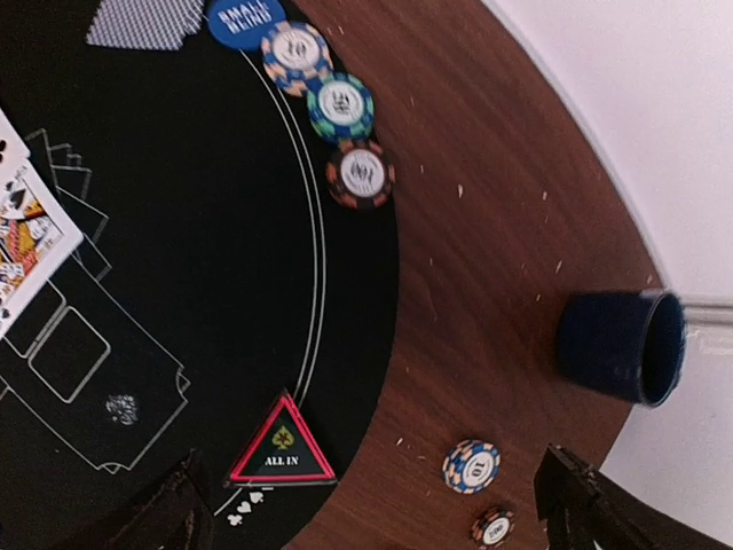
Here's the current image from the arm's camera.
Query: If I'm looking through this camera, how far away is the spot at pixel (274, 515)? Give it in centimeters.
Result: 20.2 centimeters
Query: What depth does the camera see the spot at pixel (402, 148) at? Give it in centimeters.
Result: 24.0 centimeters
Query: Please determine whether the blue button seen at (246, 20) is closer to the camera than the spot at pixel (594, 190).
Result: yes
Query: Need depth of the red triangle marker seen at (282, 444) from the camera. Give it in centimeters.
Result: 20.2 centimeters
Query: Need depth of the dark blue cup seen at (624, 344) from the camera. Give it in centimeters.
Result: 22.6 centimeters
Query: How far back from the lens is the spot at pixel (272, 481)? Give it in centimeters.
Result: 19.9 centimeters
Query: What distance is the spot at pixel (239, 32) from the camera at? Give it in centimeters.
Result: 19.2 centimeters
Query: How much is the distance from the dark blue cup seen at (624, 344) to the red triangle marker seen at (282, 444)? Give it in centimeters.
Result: 23.1 centimeters
